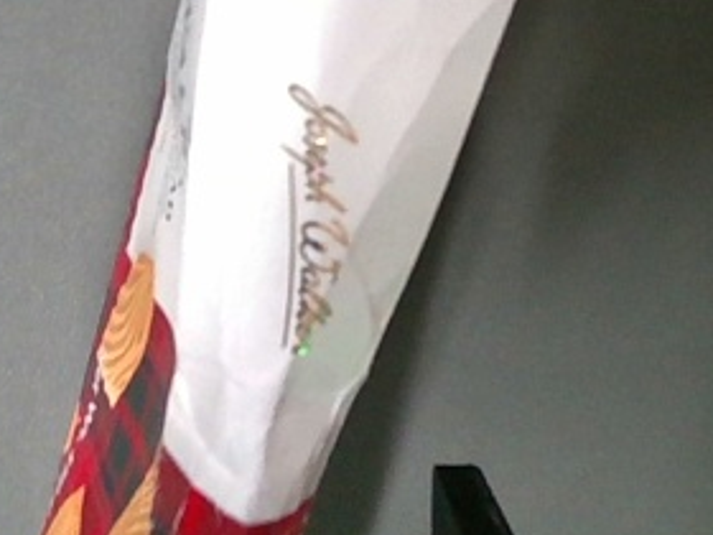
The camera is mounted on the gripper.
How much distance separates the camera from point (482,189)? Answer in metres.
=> From the lens, point (482,189) is about 0.229 m away.
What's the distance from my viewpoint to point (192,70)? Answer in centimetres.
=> The camera sees point (192,70) at a depth of 12.5 cm.
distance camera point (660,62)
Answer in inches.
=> Measured from the camera, point (660,62) is 8.9 in away.
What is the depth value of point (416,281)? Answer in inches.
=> Relative to the camera, point (416,281) sits at a depth of 9.2 in.
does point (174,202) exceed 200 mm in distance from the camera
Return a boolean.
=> False
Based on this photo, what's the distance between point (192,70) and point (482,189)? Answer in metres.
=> Point (192,70) and point (482,189) sit about 0.115 m from each other.
